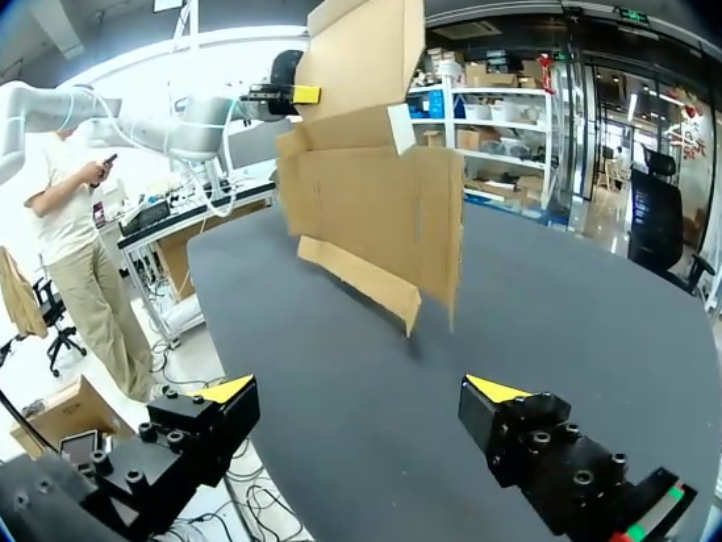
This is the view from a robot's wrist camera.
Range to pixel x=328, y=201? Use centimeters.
Roughly 36.0 centimeters
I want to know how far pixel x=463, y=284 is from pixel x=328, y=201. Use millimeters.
Roughly 221 millimeters
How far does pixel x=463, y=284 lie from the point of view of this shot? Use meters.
Roughly 0.379 meters
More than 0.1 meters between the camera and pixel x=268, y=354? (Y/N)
Y
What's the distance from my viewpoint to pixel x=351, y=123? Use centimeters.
Roughly 25.7 centimeters
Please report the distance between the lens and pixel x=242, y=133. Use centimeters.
Roughly 276.6 centimeters
